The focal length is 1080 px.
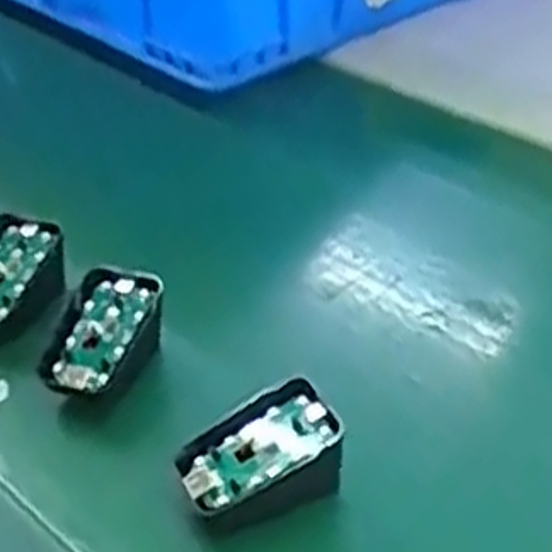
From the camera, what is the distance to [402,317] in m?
0.56

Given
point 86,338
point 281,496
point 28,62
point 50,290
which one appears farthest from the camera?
point 28,62

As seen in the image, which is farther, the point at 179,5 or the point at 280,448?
the point at 179,5

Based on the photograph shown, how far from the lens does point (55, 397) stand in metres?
0.53

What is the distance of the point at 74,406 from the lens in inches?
20.50

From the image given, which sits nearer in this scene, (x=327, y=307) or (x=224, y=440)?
(x=224, y=440)

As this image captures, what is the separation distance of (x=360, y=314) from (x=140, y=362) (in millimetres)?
123

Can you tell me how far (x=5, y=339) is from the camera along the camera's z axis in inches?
22.75

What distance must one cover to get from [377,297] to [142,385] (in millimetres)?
138

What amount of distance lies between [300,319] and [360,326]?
48mm

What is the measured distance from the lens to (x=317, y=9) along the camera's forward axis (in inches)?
31.97

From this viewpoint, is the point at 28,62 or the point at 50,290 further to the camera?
the point at 28,62

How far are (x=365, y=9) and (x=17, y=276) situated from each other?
1.320 feet

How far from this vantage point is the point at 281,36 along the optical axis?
2.609 ft

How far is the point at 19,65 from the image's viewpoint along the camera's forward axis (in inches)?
42.55

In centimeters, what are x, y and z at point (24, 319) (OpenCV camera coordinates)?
(-13.4, 2.3, 57.4)

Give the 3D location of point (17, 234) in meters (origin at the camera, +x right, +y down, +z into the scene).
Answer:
(-0.141, -0.023, 0.590)

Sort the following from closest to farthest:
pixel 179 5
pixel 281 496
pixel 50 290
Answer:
1. pixel 281 496
2. pixel 50 290
3. pixel 179 5

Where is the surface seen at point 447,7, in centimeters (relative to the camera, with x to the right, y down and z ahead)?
(14.5, -22.7, 91.3)

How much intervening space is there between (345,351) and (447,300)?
63mm

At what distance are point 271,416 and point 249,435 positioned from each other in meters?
0.01

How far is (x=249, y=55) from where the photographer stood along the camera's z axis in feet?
2.55

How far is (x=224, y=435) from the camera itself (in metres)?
0.47
